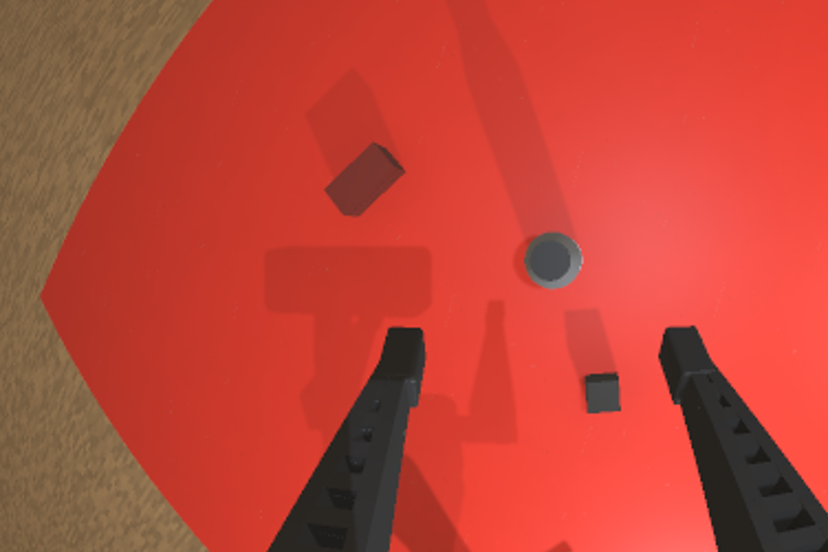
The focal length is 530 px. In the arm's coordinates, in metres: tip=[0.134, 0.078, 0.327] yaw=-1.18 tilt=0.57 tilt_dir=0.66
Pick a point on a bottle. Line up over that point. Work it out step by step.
Bottle: at (553, 260)
Spot straight below the gripper: (578, 276)
Error right in the picture ≈ -0.016 m
Error up in the picture ≈ 0.016 m
Picture right, in the arm's axes = (cos(yaw), sin(yaw)) = (cos(-1.18), sin(-1.18)) = (0.381, -0.925)
Picture up, in the arm's axes = (-sin(yaw), cos(yaw)) = (0.925, 0.381)
Move = error right × picture right + error up × picture up = -0.016 × (0.381, -0.925) + 0.016 × (0.925, 0.381) = (0.009, 0.021) m
New position = tip + move = (0.134, 0.078) + (0.009, 0.021) = (0.143, 0.099) m
Distance to move = √(0.009² + 0.021²) = 0.023 m
Lined up already (within 0.02 m)? 0.023 ≥ 0.02, so no
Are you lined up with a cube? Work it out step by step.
Cube: at (602, 392)
Spot straight below the gripper: (578, 276)
Error right in the picture ≈ 0.025 m
Error up in the picture ≈ -0.102 m
Picture right, in the arm's axes = (cos(yaw), sin(yaw)) = (cos(-1.18), sin(-1.18)) = (0.381, -0.925)
Picture up, in the arm's axes = (-sin(yaw), cos(yaw)) = (0.925, 0.381)
Move = error right × picture right + error up × picture up = 0.025 × (0.381, -0.925) + (-0.102) × (0.925, 0.381) = (-0.085, -0.062) m
New position = tip + move = (0.134, 0.078) + (-0.085, -0.062) = (0.049, 0.016) m
Distance to move = √((-0.085)² + (-0.062)²) = 0.105 m
Lined up (within 0.02 m)? 0.105 ≥ 0.02, so no
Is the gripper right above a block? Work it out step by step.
Block: at (364, 181)
Spot straight below the gripper: (578, 276)
Error right in the picture ≈ -0.199 m
Error up in the picture ≈ 0.087 m
Picture right, in the arm's axes = (cos(yaw), sin(yaw)) = (cos(-1.18), sin(-1.18)) = (0.381, -0.925)
Picture up, in the arm's axes = (-sin(yaw), cos(yaw)) = (0.925, 0.381)
Move = error right × picture right + error up × picture up = -0.199 × (0.381, -0.925) + 0.087 × (0.925, 0.381) = (0.005, 0.217) m
New position = tip + move = (0.134, 0.078) + (0.005, 0.217) = (0.139, 0.295) m
Distance to move = √(0.005² + 0.217²) = 0.217 m
Lined up (within 0.02 m)? 0.217 ≥ 0.02, so no
